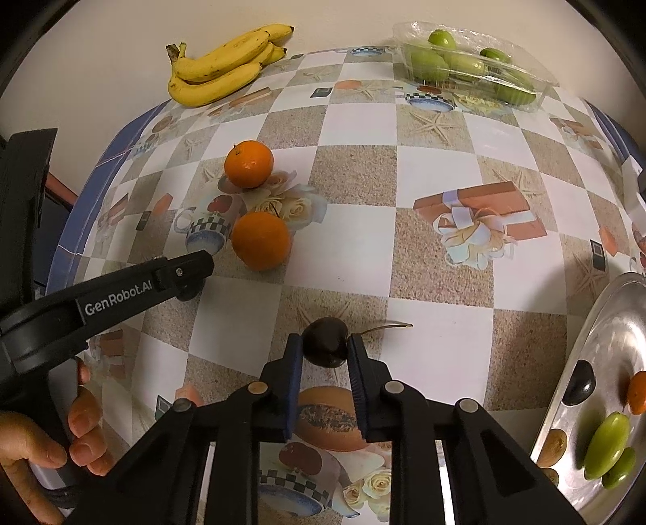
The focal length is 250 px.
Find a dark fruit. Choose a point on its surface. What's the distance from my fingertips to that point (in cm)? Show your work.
Where the fingertips would meet: pixel (324, 345), depth ≈ 12.9 cm
Dark fruit: pixel (326, 336), depth ≈ 12.1 cm
Ahead = object depth − fingertip depth = 12.1 − 12.9 = -0.8 cm
Right of the fingertips ≈ 0.1 cm
Down from the fingertips ≈ -0.7 cm
Total distance = √(ahead² + right² + down²) = √((-0.8)² + 0.1² + (-0.7)²) = 1.1 cm
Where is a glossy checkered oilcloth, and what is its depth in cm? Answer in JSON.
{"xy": [492, 334], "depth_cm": 11.9}
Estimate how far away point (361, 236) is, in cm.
15.7
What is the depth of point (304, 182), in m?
0.18
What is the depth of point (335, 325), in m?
0.13
